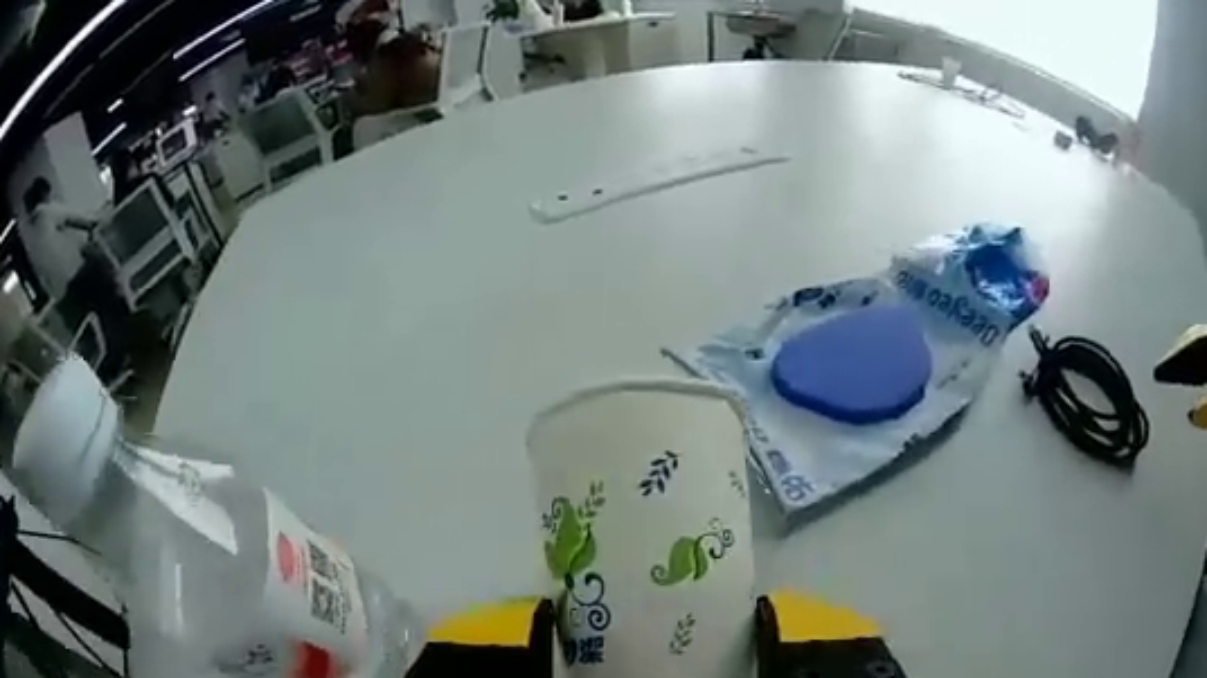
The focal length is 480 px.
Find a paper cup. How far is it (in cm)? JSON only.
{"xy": [638, 462], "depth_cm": 10.4}
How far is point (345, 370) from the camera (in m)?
0.28
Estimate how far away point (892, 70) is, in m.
1.06
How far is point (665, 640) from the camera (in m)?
0.09
